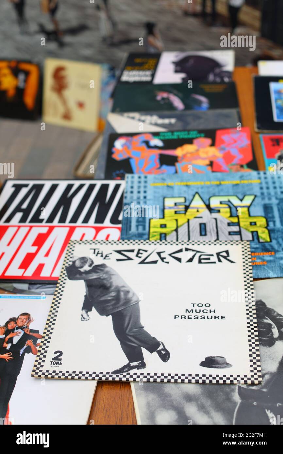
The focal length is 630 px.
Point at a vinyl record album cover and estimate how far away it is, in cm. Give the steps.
Pixel: (159, 311)
Opposite edges: (48, 316), (254, 311)
Span in pixels = √((254 − 48)² + (316 − 311)²) = 206 px
Physical span ≈ 31.3 cm
Distance from the camera = focal length × physical span / span in pixels = 630 × 31.3 / 206 = 95.7 cm
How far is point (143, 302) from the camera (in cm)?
97.7
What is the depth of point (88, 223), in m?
1.137
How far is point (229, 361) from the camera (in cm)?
90.3
